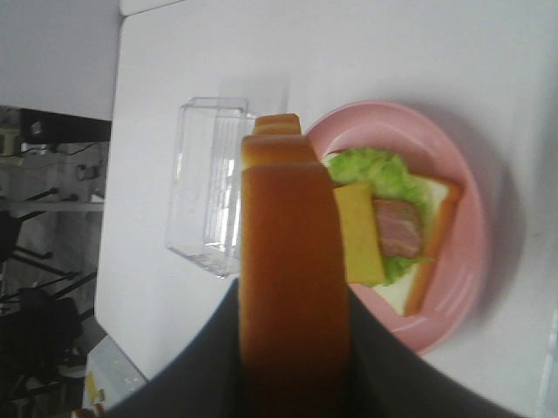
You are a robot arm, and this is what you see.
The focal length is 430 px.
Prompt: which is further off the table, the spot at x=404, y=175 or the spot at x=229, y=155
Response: the spot at x=404, y=175

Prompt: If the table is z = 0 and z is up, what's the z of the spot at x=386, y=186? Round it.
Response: ~3 cm

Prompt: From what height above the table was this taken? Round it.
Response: ~32 cm

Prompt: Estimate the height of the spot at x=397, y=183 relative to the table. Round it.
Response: ~3 cm

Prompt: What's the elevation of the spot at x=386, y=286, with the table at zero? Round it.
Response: ~3 cm

